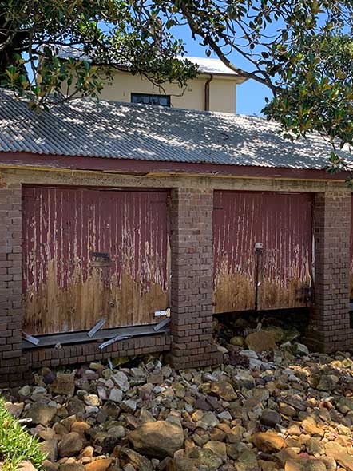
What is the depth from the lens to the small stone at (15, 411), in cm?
568.8
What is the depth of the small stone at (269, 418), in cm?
616.8
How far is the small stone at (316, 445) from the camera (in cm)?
562.1
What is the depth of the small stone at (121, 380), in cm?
689.5
